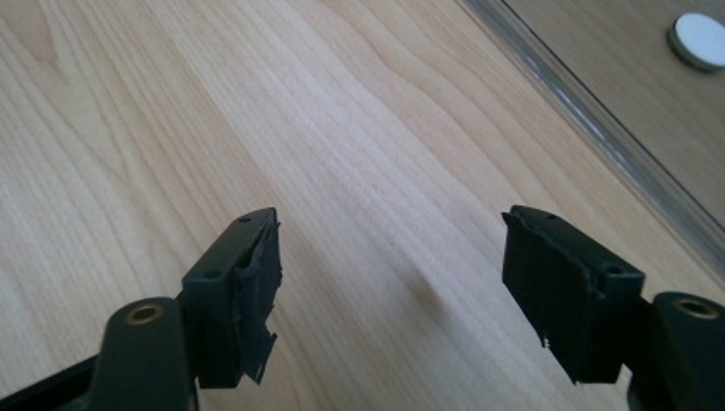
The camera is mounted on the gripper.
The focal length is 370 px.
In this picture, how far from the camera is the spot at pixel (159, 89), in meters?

About 0.134 m.

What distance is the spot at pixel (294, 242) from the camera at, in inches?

4.9 in or so.

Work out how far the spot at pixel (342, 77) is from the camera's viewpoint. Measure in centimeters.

About 15.1 cm.

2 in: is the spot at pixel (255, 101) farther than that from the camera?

Yes.

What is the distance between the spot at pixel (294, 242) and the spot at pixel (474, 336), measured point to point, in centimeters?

The distance is about 6.7 cm.

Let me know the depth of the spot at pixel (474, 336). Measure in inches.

Estimated at 4.9 in.

